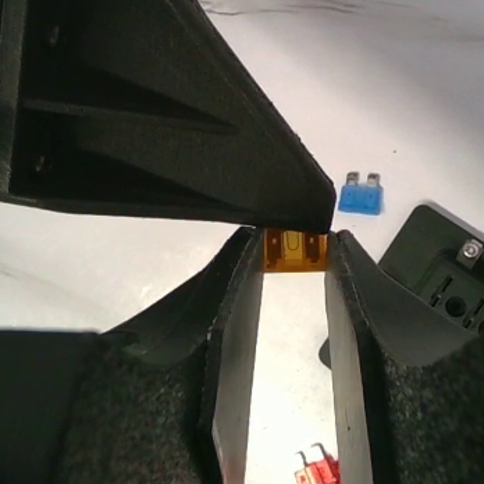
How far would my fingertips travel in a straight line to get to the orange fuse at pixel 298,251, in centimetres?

Around 0.5cm to the orange fuse at pixel 298,251.

